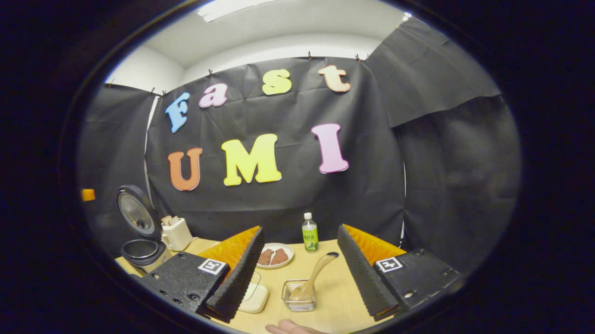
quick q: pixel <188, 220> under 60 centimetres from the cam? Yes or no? No.
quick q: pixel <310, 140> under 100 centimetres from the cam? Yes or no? Yes.
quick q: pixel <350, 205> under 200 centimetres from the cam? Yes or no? Yes.
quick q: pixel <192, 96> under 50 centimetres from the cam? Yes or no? No.
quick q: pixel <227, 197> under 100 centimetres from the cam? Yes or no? Yes.
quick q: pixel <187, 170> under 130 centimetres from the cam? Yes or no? Yes.
